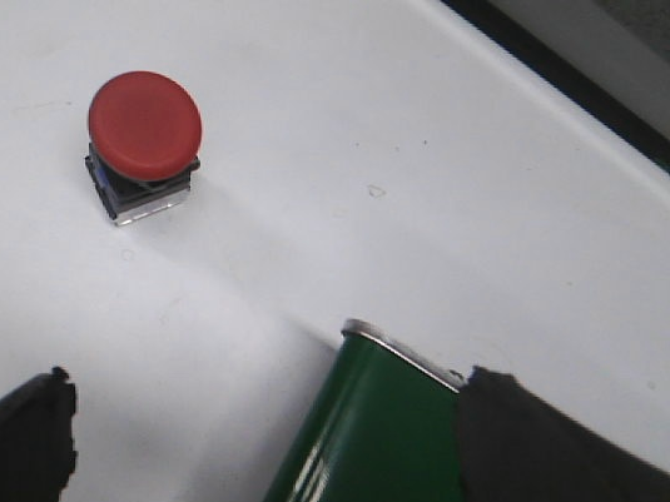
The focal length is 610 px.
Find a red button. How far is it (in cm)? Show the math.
Location: (145, 124)
Edge pixels: (89, 126), (201, 126)
Size in the image = 201 - 89 = 112 px
True size ≈ 3.7 cm
Depth = focal length × true size / size in the image = 610 × 3.7 / 112 = 20.2 cm
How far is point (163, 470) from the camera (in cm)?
26.2
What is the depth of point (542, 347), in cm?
31.7
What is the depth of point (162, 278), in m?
0.28
